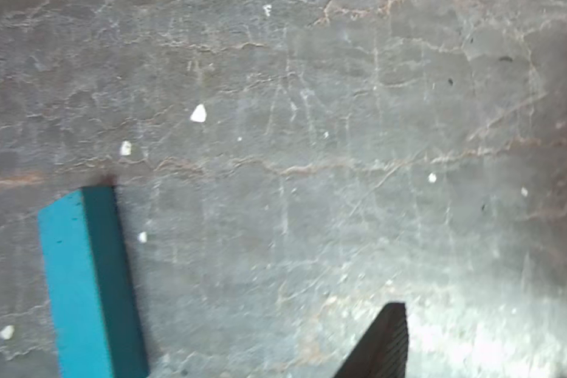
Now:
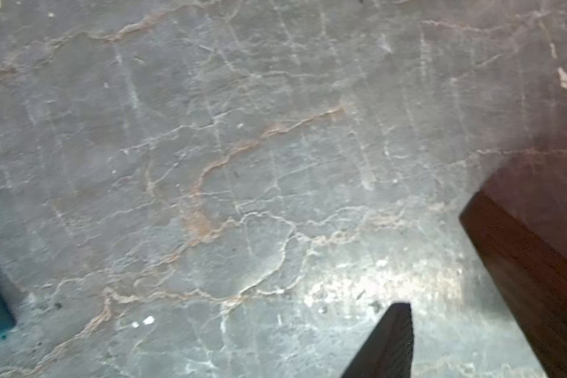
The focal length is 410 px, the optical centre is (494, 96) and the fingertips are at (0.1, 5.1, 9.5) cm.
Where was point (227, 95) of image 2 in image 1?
[357, 248]
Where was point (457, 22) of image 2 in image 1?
[559, 252]
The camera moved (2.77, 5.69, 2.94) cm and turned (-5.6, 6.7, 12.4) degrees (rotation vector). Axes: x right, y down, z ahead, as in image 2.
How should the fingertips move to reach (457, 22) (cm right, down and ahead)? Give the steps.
Same point in image 1: (559, 252)
Lens distortion: small, but non-square pixels can throw off triangulation
Depth by eye ~ 13.1 cm
Right of the camera ~ -1.2 cm
Down from the camera ~ -2.2 cm
From the fingertips = (right, down, depth) - fingertips = (-1.2, -2.2, 13.1) - (0.1, 5.1, 9.5) = (-1.3, -7.3, 3.6) cm
Is that point where the fingertips would close? no
